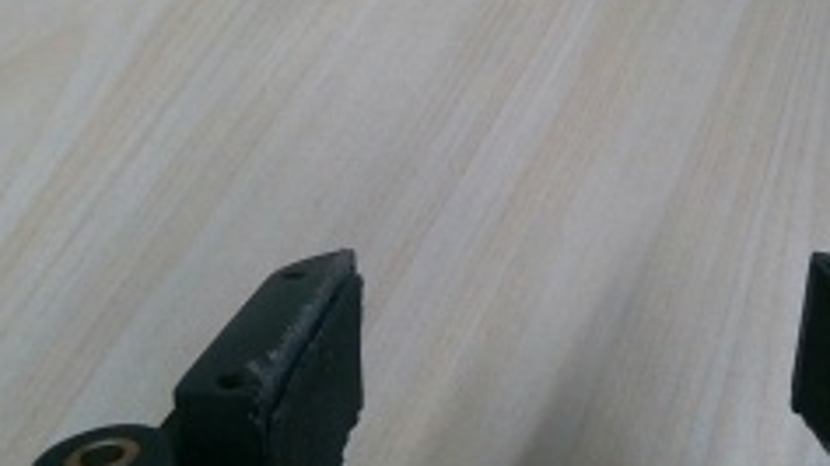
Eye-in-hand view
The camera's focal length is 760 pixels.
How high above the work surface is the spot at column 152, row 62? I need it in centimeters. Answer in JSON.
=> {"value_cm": 0.0}
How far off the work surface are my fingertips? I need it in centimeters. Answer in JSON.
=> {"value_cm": 3.4}
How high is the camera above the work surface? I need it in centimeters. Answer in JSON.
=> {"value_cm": 14.0}
